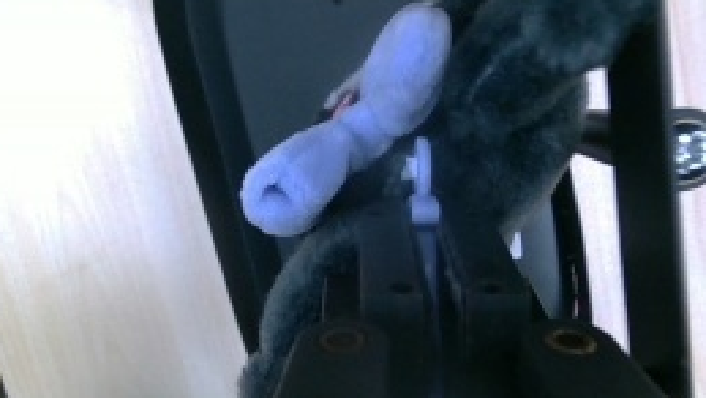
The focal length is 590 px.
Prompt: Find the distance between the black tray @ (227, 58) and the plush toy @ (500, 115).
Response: 205 millimeters

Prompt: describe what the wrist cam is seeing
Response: A black gripper is over a dark grey plush with a pale lavender-looking snout or limb, lying in a dark tray-like container on a light wood surface.

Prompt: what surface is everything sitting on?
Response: It looks like a pale, light wood-grain surface.

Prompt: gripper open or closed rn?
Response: Closed or nearly closed

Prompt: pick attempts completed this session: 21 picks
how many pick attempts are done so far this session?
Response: 21 picks have been completed this session.

